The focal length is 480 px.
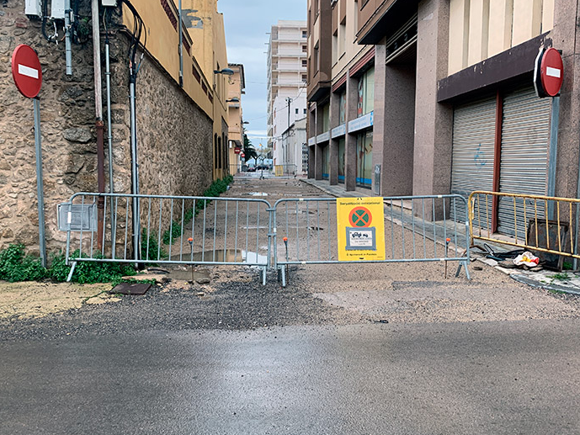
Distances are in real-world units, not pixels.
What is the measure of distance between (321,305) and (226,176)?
27.0 metres

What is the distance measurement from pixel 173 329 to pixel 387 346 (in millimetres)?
2130

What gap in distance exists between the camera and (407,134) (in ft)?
54.3

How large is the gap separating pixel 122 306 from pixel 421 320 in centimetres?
338

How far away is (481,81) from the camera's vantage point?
9732 mm

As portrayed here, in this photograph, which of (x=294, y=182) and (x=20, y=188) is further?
(x=294, y=182)

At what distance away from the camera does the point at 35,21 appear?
6.81 metres

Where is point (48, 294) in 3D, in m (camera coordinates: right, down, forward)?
(-3.04, 0.96, 6.09)

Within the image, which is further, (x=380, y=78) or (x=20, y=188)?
(x=380, y=78)

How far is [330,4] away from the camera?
28305 millimetres

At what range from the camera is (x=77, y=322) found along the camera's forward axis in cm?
507

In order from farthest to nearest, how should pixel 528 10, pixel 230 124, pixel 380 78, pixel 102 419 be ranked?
pixel 230 124
pixel 380 78
pixel 528 10
pixel 102 419

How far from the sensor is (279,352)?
432 cm

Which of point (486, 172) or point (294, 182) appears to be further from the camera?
point (294, 182)

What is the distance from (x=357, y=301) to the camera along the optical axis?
231 inches

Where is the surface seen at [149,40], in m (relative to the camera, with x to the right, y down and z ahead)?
(-2.34, -2.95, 8.05)

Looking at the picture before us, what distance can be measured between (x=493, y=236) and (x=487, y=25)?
4384 millimetres

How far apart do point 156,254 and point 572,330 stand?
6.00 meters

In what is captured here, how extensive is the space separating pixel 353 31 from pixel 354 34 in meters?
0.29

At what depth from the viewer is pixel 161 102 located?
30.7 ft

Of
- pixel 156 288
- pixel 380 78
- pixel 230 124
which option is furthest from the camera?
pixel 230 124

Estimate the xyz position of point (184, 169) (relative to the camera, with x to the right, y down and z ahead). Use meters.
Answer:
(-2.78, -1.27, 12.78)

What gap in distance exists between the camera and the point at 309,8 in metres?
35.8
